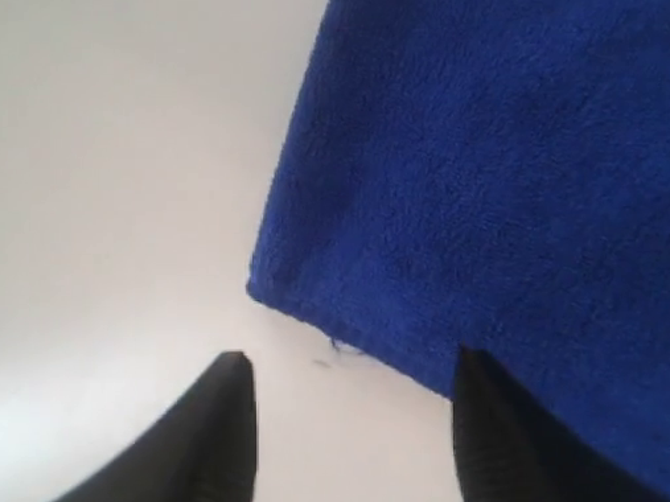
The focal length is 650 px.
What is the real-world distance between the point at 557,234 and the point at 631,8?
5.2 cm

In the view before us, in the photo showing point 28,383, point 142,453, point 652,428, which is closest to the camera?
point 142,453

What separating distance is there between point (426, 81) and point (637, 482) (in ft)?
0.346

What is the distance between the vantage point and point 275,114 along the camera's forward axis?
206 millimetres

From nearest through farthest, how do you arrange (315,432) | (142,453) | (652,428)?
(142,453) → (652,428) → (315,432)

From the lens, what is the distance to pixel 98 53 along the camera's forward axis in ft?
0.804

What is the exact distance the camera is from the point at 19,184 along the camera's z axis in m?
0.269

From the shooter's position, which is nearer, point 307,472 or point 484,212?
point 484,212

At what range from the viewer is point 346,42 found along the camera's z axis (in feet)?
0.541

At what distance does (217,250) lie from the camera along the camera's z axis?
221mm

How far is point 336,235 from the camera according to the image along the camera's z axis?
0.173 m

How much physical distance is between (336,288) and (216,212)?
68 millimetres

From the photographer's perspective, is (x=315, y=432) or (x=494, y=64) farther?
(x=315, y=432)

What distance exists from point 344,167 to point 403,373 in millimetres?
58

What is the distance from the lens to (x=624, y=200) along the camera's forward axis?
0.468 feet

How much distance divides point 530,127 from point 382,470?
108 millimetres

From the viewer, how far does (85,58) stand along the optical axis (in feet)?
0.816

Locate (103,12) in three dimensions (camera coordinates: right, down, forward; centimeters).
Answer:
(-8.6, -8.9, 24.3)

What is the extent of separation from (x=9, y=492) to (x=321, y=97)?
0.712 feet

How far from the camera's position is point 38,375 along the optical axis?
10.45 inches

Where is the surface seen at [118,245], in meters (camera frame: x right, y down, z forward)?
(-0.080, -0.002, 0.243)

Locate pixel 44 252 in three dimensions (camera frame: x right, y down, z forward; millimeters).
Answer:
(-116, 1, 263)
